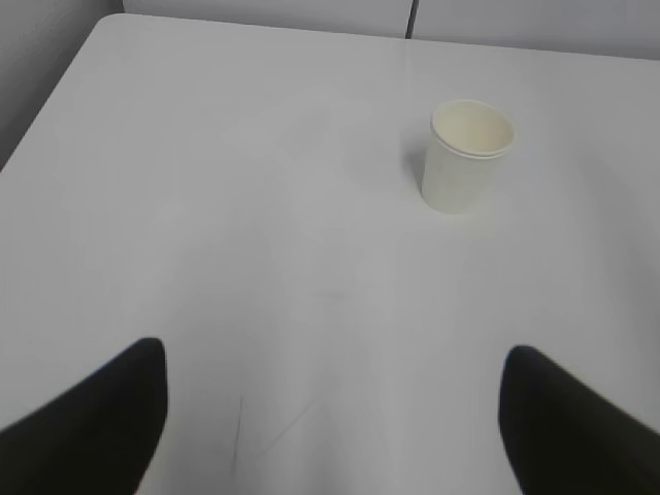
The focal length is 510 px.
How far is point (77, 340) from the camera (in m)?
0.36
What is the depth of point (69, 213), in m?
0.44
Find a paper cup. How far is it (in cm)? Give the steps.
Location: (472, 134)
Edge pixels: (460, 213), (476, 101)
Size in the image = √((476 − 460)² + (213 − 101)²) = 113 px
Actual size ≈ 10.2 cm
Depth = focal length × actual size / size in the image = 510 × 10.2 / 113 = 46.0 cm
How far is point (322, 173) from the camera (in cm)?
49.8
